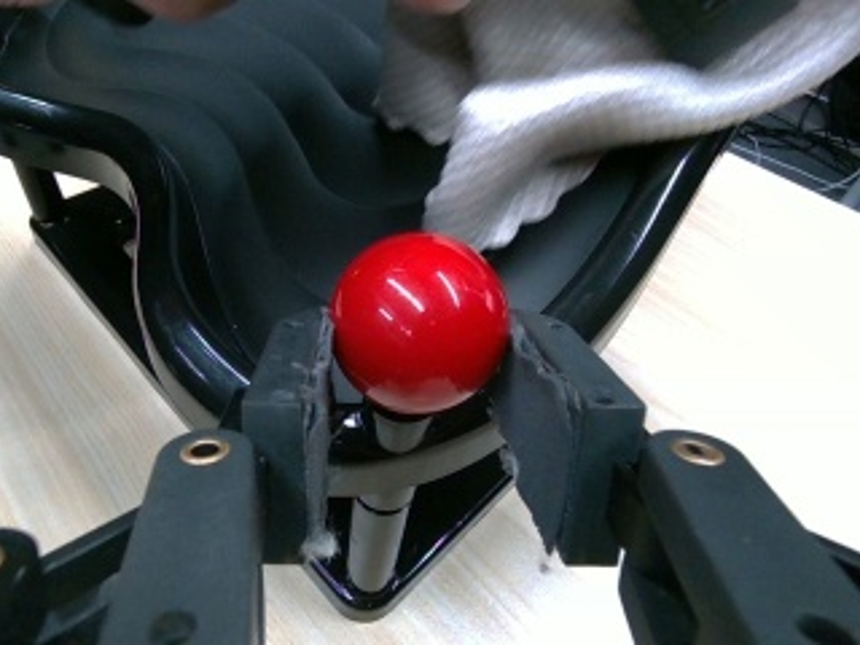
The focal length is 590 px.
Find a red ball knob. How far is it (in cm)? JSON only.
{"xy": [420, 318], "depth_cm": 8.0}
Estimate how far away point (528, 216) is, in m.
0.166
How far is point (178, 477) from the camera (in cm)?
6.3
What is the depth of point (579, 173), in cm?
16.3
